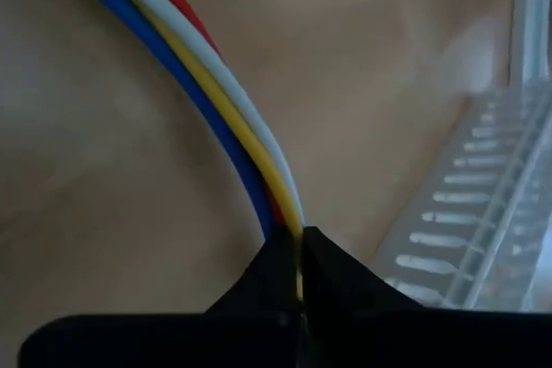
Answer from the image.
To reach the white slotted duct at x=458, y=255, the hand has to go right.
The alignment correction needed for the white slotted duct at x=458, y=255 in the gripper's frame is 8 centimetres right and 3 centimetres down.
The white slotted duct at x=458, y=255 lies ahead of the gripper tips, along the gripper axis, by 3 centimetres.
